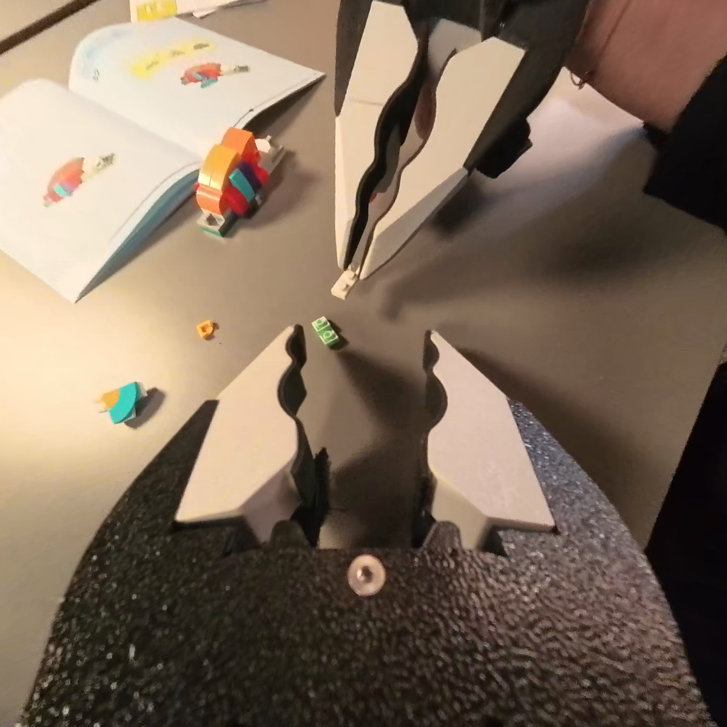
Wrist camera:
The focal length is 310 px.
- What's the 3D distance the green plate near 329,333 to the surface at 688,301?
A. 13 cm
B. 19 cm
C. 9 cm
- B. 19 cm
- What's the 3D distance the table near 511,275 to the surface at 469,101?
A. 9 cm
B. 16 cm
- A. 9 cm
- What's the 3D distance the surface at 656,256 to the surface at 675,614?
A. 6 cm
B. 18 cm
C. 10 cm
D. 3 cm
- B. 18 cm
- What's the 3D distance the surface at 609,448 to the surface at 544,270?
A. 10 cm
B. 5 cm
- A. 10 cm
